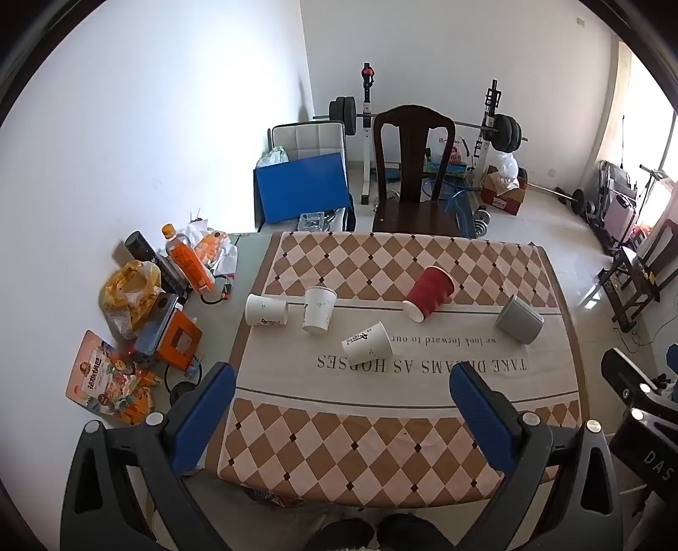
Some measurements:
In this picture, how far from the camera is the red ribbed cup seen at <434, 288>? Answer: 53.7 centimeters
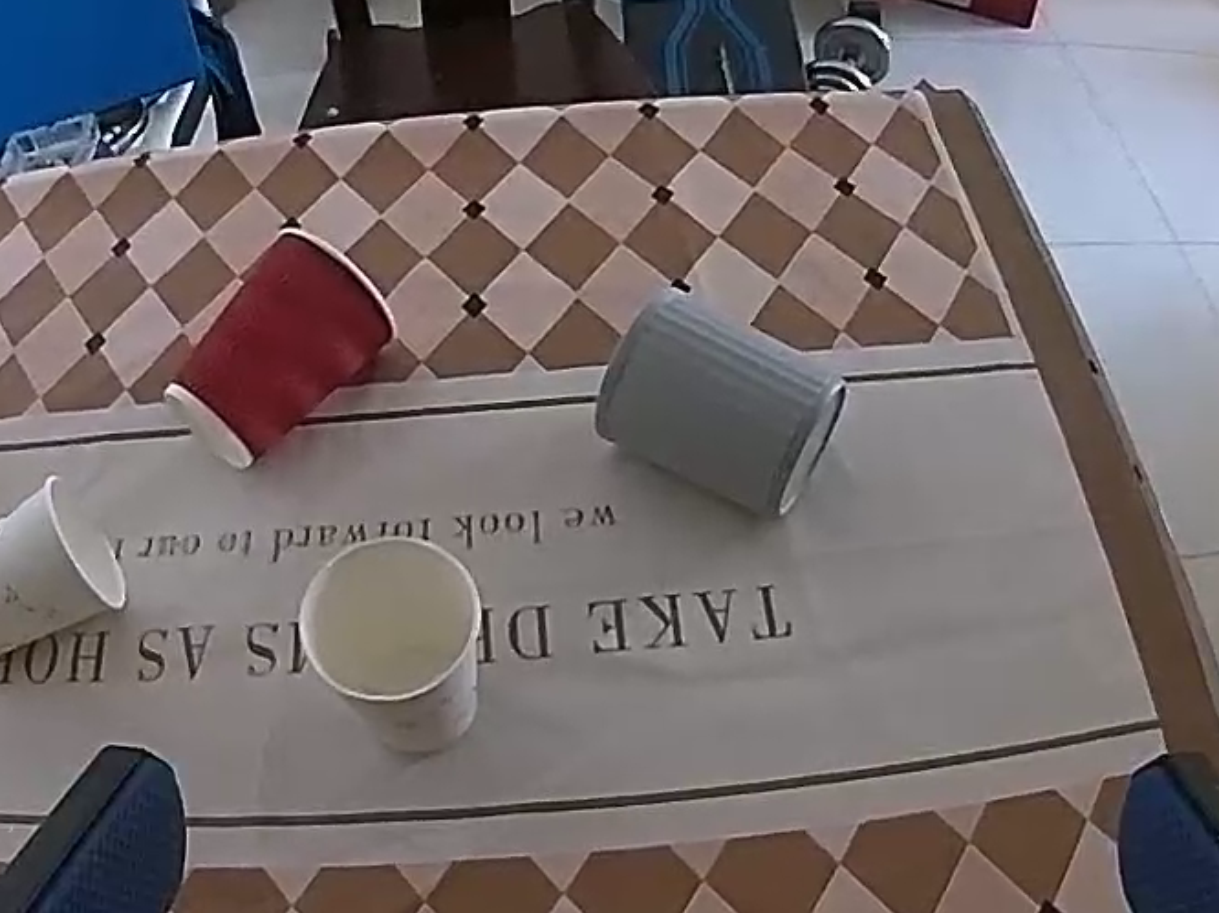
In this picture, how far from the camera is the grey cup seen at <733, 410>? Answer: 52.1 centimeters
